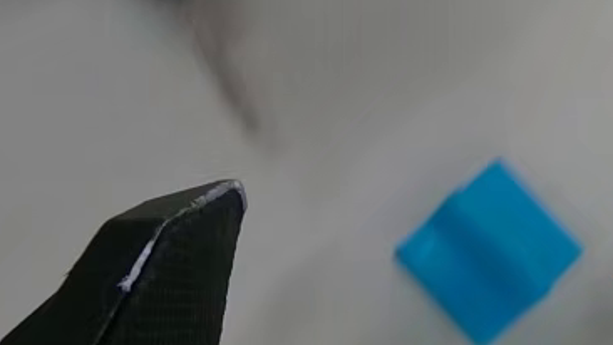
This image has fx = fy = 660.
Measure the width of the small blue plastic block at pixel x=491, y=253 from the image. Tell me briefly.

Best guess: 33 millimeters.

